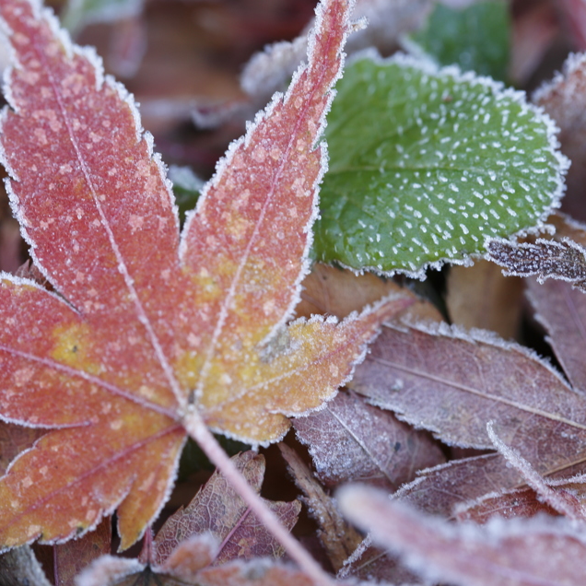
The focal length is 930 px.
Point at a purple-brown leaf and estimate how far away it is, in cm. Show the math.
Position in the image: (363, 444)
Edges: (291, 424), (442, 462)
Apparent span = sqrt((442 - 291)^2 + (462 - 424)^2) = 156 px
Physical span ≈ 1.5 cm
Distance = focal length * physical span / apparent span = 930 * 1.5 / 156 = 8.9 cm
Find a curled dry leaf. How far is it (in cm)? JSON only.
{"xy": [214, 574], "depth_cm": 7.5}
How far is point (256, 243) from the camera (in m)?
0.080
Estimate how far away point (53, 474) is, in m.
0.079
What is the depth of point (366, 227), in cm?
8.9
